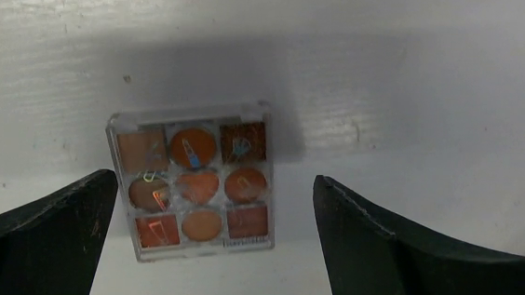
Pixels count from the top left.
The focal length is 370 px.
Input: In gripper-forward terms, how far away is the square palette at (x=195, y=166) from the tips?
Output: 0.9 cm
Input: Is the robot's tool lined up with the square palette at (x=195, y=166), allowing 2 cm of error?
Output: yes
